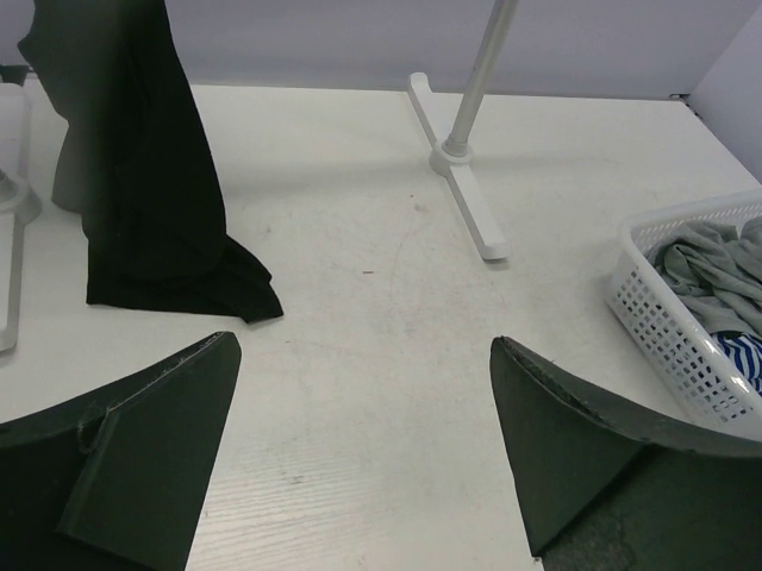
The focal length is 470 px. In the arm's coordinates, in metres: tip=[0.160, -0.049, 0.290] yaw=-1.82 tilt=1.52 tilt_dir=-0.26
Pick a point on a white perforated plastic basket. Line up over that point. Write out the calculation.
White perforated plastic basket: pixel (707, 386)
Spot straight below the gripper: (311, 514)
Error right in the image ≈ 0.357 m
Error up in the image ≈ 0.117 m
Image right, in the arm's axes = (cos(yaw), sin(yaw)) = (cos(-1.82), sin(-1.82)) = (-0.247, -0.969)
Image up, in the arm's axes = (-sin(yaw), cos(yaw)) = (0.969, -0.247)
Move = error right × image right + error up × image up = 0.357 × (-0.247, -0.969) + 0.117 × (0.969, -0.247) = (0.025, -0.375) m
Goal = tip + move = (0.160, -0.049) + (0.025, -0.375) = (0.185, -0.424) m
Length of the move = √(0.025² + (-0.375)²) = 0.376 m
Already lined up (within 0.02 m)? 0.376 ≥ 0.02, so no
